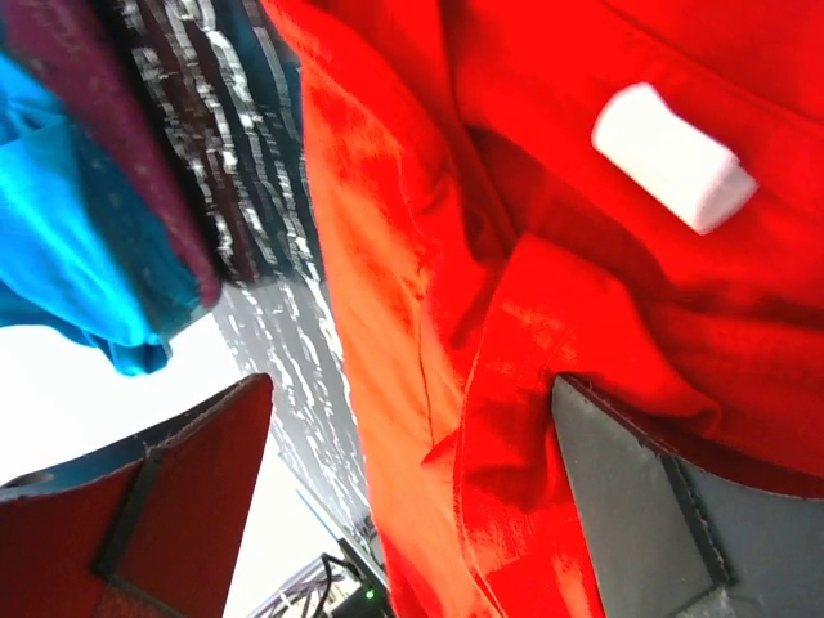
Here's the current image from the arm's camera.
The red cloth at (498, 260) is located 1.7 inches from the end effector's fingertips.
